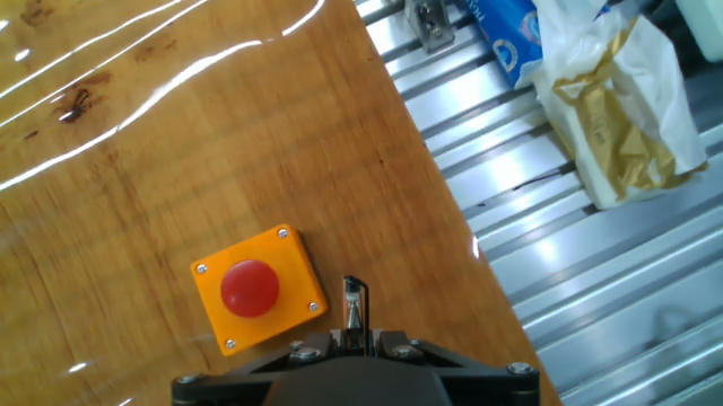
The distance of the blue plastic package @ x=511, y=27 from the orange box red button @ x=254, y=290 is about 0.289 m.
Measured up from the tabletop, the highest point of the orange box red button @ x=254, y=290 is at 0.088 m.
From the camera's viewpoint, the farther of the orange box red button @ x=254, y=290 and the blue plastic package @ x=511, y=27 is the blue plastic package.
